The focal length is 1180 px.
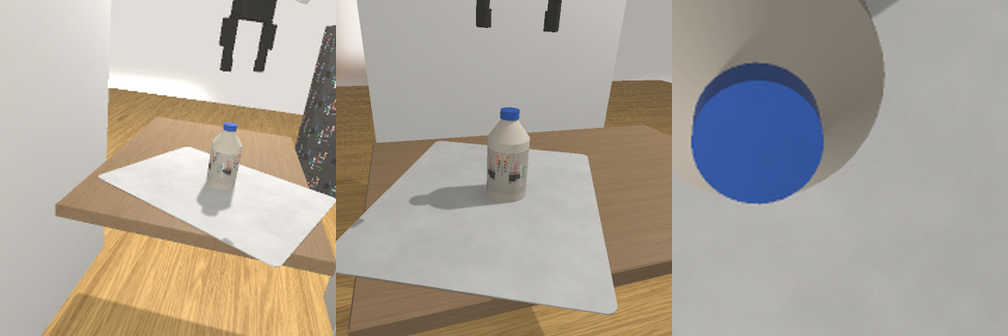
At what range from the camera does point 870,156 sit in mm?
428

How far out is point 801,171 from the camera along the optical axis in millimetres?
269

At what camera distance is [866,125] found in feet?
1.019

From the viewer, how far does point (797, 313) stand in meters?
0.451
